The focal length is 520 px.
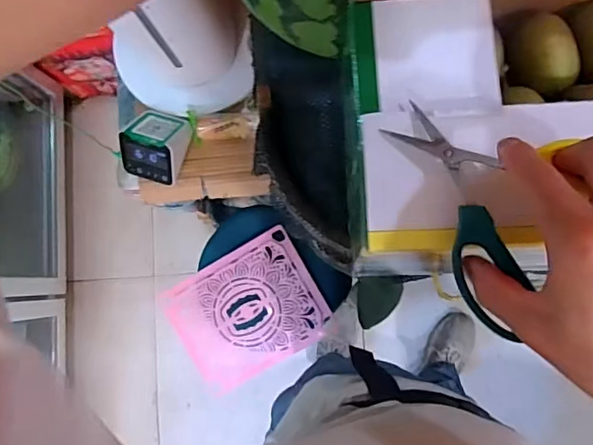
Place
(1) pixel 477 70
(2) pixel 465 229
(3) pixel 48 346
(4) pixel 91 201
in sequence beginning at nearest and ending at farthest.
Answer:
(2) pixel 465 229 → (1) pixel 477 70 → (3) pixel 48 346 → (4) pixel 91 201

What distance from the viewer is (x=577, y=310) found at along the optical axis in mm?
222

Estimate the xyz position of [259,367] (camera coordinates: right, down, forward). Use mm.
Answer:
(-75, 293, 1049)

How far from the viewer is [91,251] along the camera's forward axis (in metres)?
1.642

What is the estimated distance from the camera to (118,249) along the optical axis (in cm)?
163.0

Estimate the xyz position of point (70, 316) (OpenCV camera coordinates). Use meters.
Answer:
(-0.711, 0.296, 1.618)

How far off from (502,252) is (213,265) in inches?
33.21

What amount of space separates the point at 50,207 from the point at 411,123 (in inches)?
53.51

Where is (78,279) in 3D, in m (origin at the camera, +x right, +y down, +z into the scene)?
(-0.695, 0.181, 1.640)

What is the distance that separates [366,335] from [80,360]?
34.63 inches

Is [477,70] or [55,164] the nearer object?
[477,70]

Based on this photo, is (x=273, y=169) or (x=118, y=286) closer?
(x=273, y=169)

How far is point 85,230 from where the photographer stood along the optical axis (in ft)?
5.396

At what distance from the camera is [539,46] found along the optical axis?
1.177 ft

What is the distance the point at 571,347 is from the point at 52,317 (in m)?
1.362

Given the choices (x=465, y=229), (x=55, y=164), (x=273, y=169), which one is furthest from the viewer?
(x=55, y=164)

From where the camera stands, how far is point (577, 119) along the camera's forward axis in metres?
0.318

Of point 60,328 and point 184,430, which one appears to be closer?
point 60,328

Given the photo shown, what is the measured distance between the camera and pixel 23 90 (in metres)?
1.439

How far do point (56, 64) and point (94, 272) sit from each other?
0.636m

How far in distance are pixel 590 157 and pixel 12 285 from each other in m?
1.396

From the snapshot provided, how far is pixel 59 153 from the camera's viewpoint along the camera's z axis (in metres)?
1.483

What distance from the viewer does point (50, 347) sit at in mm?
1335
